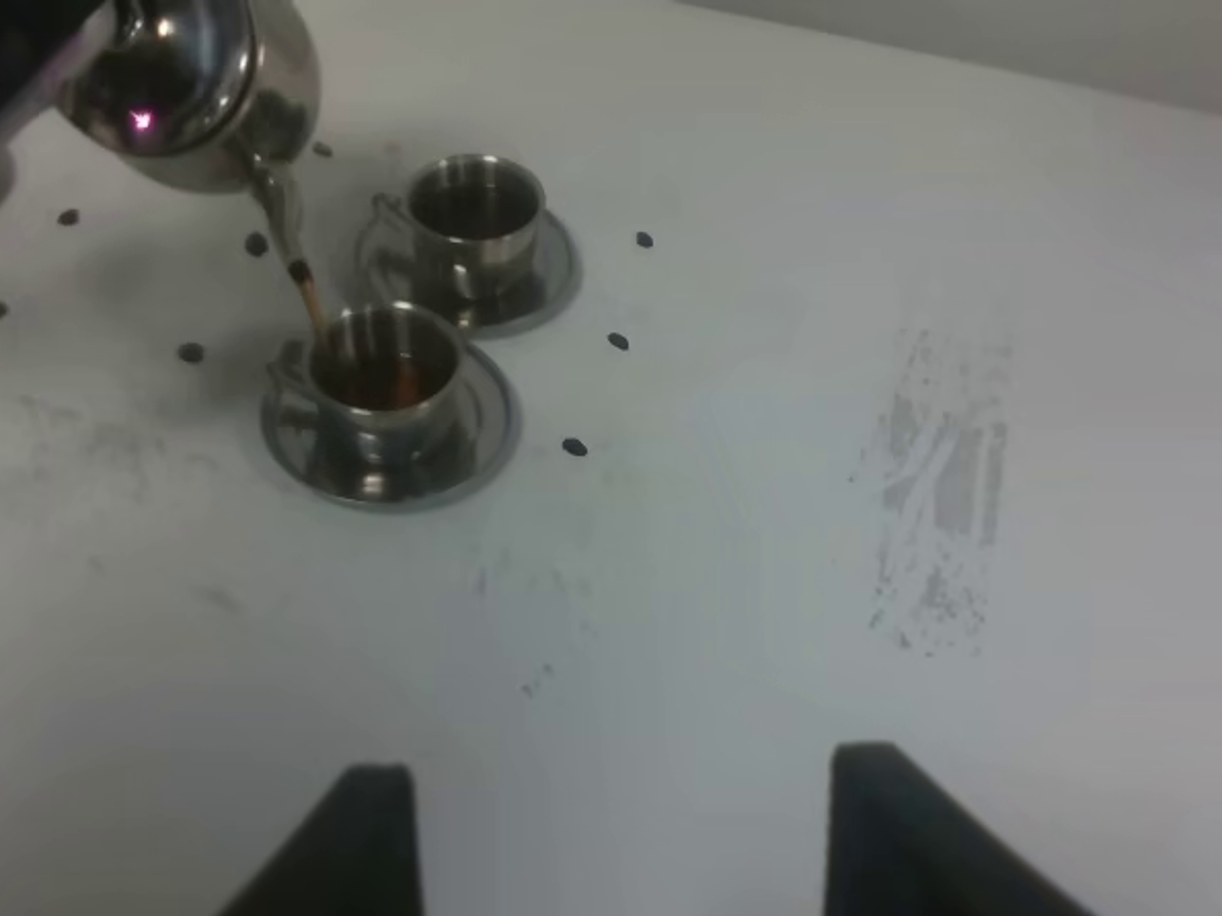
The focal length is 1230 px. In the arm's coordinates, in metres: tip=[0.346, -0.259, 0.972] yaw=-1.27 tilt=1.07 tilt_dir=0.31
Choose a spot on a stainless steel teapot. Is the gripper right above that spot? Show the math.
Stainless steel teapot: at (198, 83)
Where the gripper would land: below the picture
Offset right in the picture: about -0.109 m
Offset up in the picture: about 0.264 m
Picture right, in the arm's axes = (cos(yaw), sin(yaw)) = (cos(-1.27), sin(-1.27)) = (0.296, -0.955)
Picture up, in the arm's axes = (-sin(yaw), cos(yaw)) = (0.955, 0.296)
Move = offset right * picture right + offset up * picture up = -0.109 * (0.296, -0.955) + 0.264 * (0.955, 0.296) = (0.220, 0.182) m
New position = tip + move = (0.346, -0.259) + (0.220, 0.182) = (0.566, -0.077) m
Length of the move = sqrt(0.220^2 + 0.182^2) = 0.286 m
Lined up (within 0.02 m)? 0.286 >= 0.02, so no
